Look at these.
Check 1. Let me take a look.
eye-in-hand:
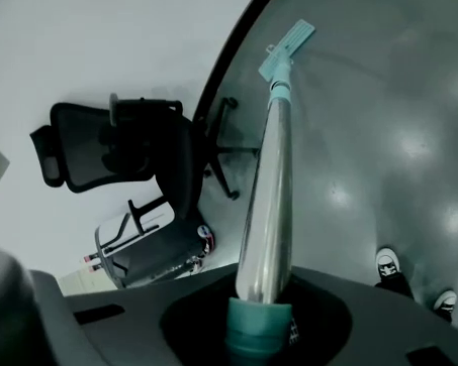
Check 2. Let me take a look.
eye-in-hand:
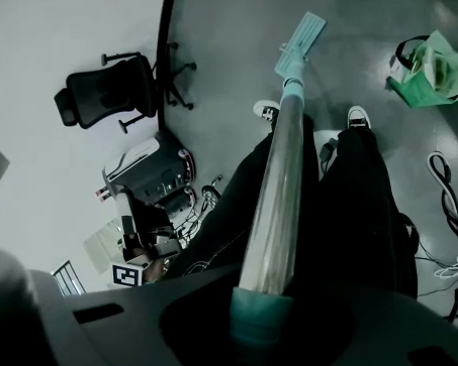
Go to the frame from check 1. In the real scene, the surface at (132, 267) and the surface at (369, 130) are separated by 1.831 m, point to point.
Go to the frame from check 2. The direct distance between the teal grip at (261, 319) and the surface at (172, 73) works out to 1.692 m.
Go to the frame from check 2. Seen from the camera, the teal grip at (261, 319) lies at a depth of 0.062 m.
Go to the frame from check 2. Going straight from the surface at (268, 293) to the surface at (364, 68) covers 0.819 m.
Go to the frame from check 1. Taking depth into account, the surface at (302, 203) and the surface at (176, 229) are 1.230 m apart.
